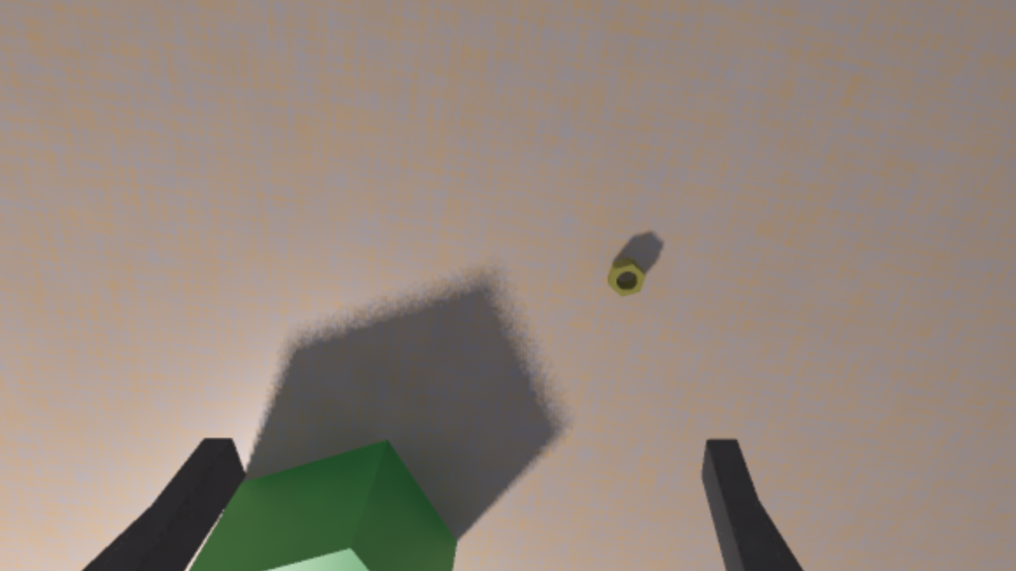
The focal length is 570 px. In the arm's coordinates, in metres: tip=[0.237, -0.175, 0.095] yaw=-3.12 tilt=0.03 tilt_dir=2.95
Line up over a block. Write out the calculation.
Block: pixel (326, 570)
Spot straight below the gripper: (495, 302)
Error right in the picture: about -0.049 m
Error up in the picture: about -0.065 m
Picture right, in the arm's axes = (cos(yaw), sin(yaw)) = (cos(-3.12), sin(-3.12)) = (-1.000, -0.022)
Picture up, in the arm's axes = (-sin(yaw), cos(yaw)) = (0.022, -1.000)
Move = error right * picture right + error up * picture up = -0.049 * (-1.000, -0.022) + (-0.065) * (0.022, -1.000) = (0.048, 0.066) m
Goal = tip + move = (0.237, -0.175) + (0.048, 0.066) = (0.285, -0.109) m
Length of the move = sqrt(0.048^2 + 0.066^2) = 0.082 m
Lined up before moving (within 0.02 m)? 0.082 >= 0.02, so no
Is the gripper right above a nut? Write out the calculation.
Nut: pixel (631, 284)
Spot straight below the gripper: (495, 302)
Error right in the picture: about 0.041 m
Error up in the picture: about 0.007 m
Picture right, in the arm's axes = (cos(yaw), sin(yaw)) = (cos(-3.12), sin(-3.12)) = (-1.000, -0.022)
Picture up, in the arm's axes = (-sin(yaw), cos(yaw)) = (0.022, -1.000)
Move = error right * picture right + error up * picture up = 0.041 * (-1.000, -0.022) + 0.007 * (0.022, -1.000) = (-0.041, -0.008) m
Goal = tip + move = (0.237, -0.175) + (-0.041, -0.008) = (0.196, -0.183) m
Length of the move = sqrt((-0.041)^2 + (-0.008)^2) = 0.042 m
Lined up (within 0.02 m)? 0.042 >= 0.02, so no
